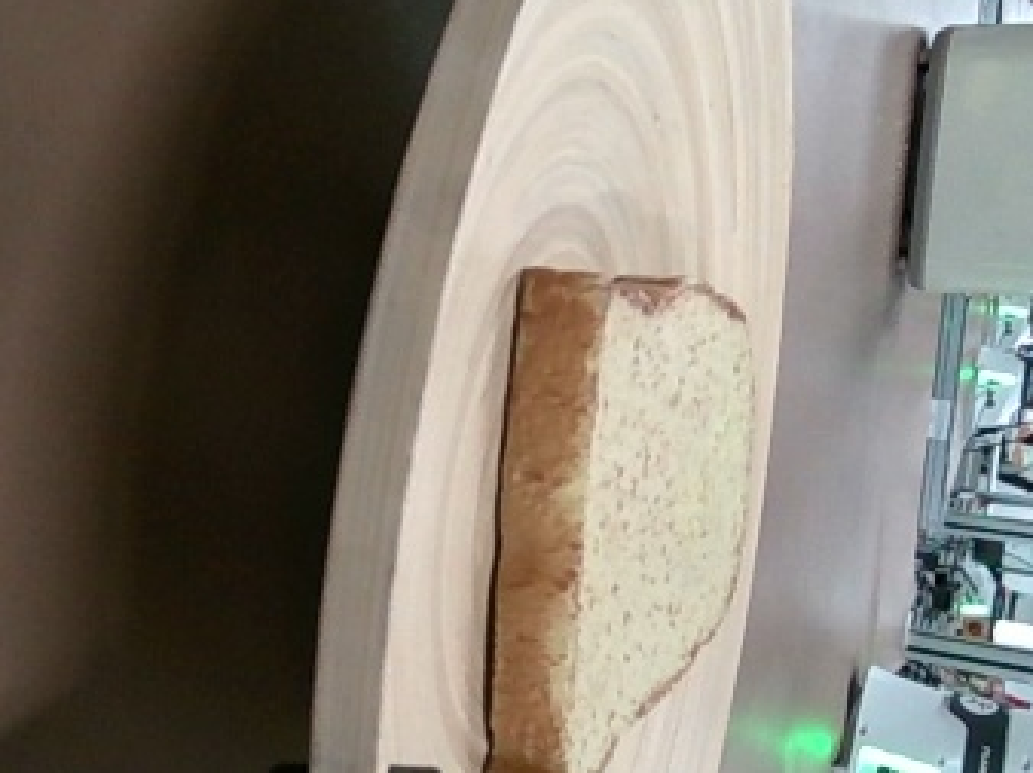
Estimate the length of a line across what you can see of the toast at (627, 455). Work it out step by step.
True size ≈ 11.2 cm
Opposite edges: (603, 772), (641, 275)
Size in pixels = √((641 - 603)² + (772 - 275)²) = 498 px
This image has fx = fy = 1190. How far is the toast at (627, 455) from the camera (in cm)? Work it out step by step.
Distance from the camera = focal length · true size / size in pixels = 1190 · 11.2 / 498 = 26.8 cm
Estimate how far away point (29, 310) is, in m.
0.158
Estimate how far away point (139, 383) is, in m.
0.179
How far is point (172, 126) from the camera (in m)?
0.179
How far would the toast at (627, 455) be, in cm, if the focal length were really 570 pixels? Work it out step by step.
Distance from the camera = focal length · true size / size in pixels = 570 · 11.2 / 498 = 12.8 cm
